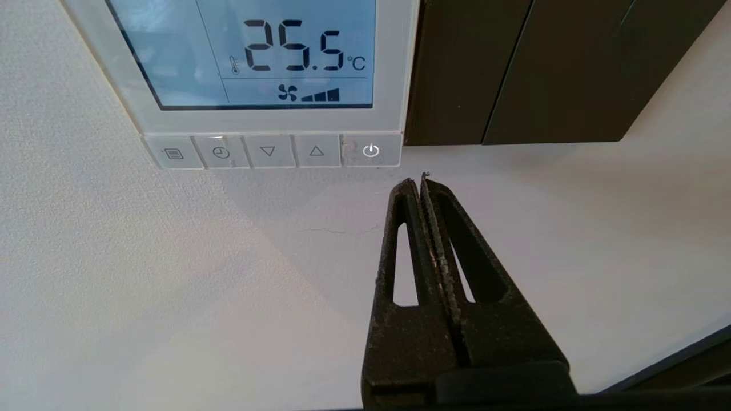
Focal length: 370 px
ok so the power button at (371, 150) and the point at (244, 366), which one is further away from the camera in this shot The point at (244, 366).
ok so the point at (98, 321) and the dark square plate at (485, 69), which one is further away from the camera in this shot The point at (98, 321).
ok so the point at (61, 162) and the point at (342, 238), which one is further away from the camera in this shot The point at (342, 238).
ok so the point at (39, 112) and the point at (254, 95), which one is further away from the camera in this shot The point at (39, 112).
So how far away from us is the point at (602, 117) in this picture? Roughly is fine. 128 mm.
Measure how far the dark square plate at (485, 69) and the power button at (371, 150) are from each other. Roughly is fine. 43 mm.
